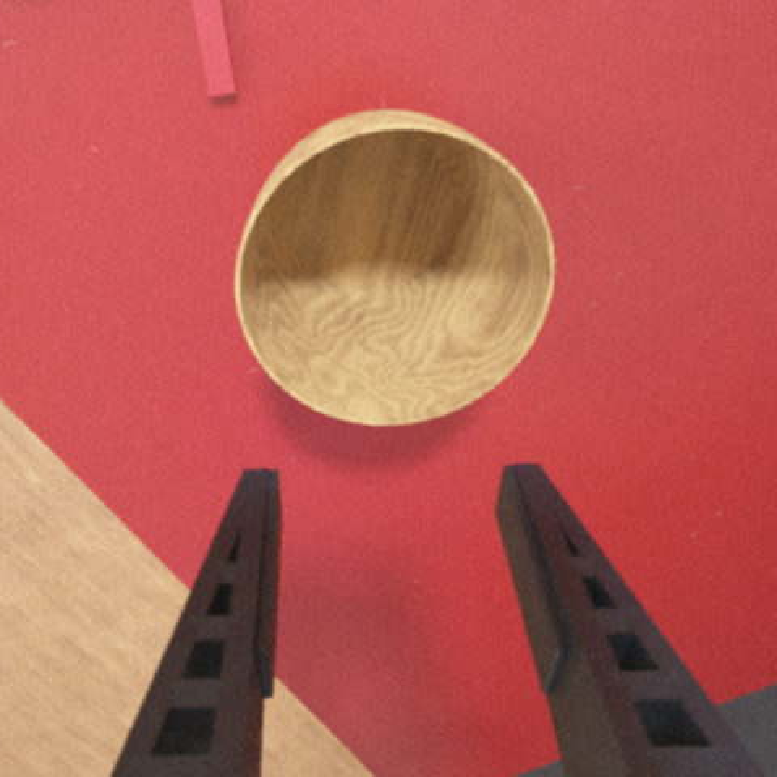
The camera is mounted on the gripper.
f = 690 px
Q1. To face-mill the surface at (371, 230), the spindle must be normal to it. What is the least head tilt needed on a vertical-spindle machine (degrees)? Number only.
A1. 0

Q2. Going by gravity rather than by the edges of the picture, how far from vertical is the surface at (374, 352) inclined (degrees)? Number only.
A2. 9

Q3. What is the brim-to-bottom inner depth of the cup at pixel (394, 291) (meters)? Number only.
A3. 0.080

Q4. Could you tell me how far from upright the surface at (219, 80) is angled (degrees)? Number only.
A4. 90

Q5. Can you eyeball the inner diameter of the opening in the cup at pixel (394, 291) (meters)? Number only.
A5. 0.088

